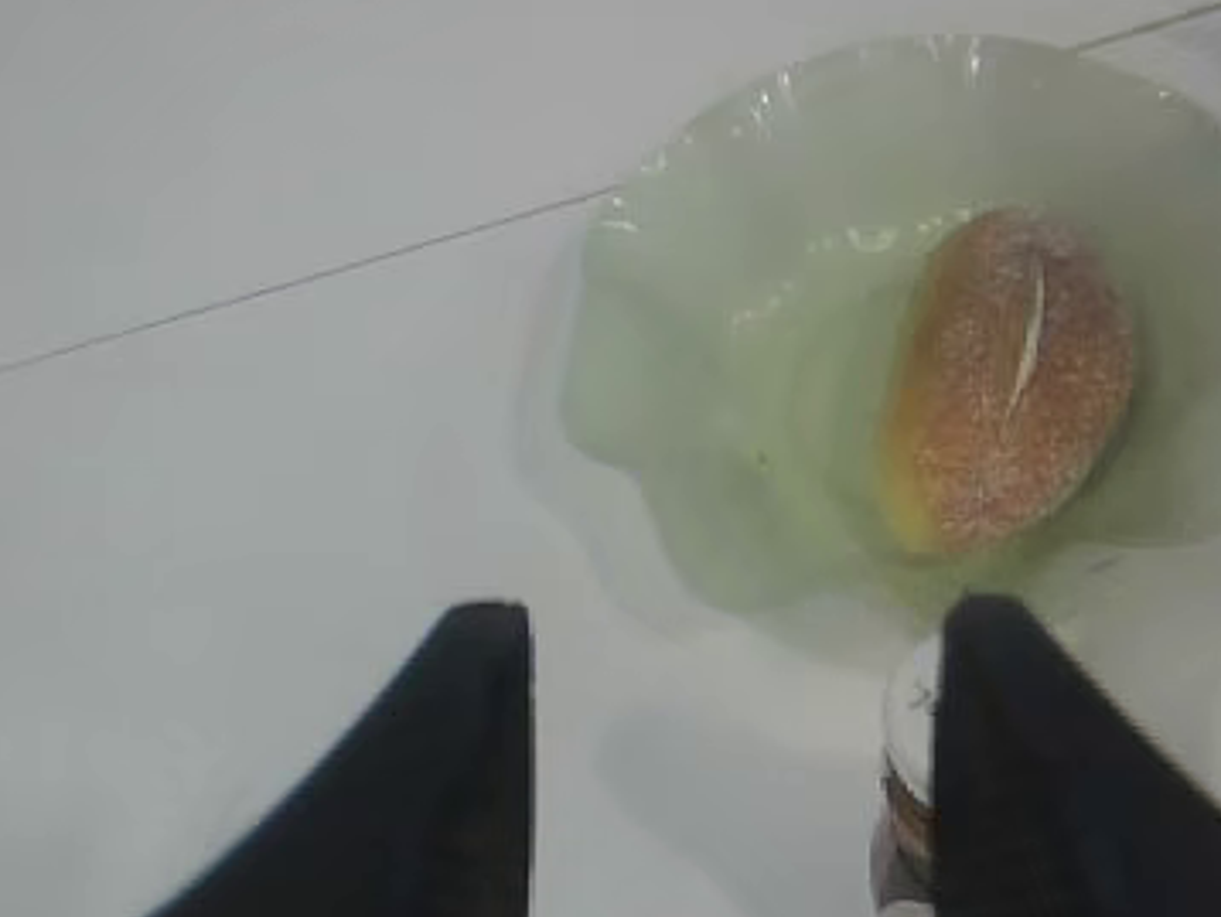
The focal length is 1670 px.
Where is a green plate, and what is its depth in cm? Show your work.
Position in the image: (752, 264)
Endpoints: (935, 612), (948, 36)
Apparent span = sqrt((948 - 935)^2 + (612 - 36)^2) = 576 px
Real span ≈ 19.1 cm
Distance = focal length * real span / apparent span = 1670 * 19.1 / 576 = 55.4 cm
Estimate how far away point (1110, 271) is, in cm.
51.3
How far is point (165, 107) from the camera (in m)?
0.695
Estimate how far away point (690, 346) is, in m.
0.539
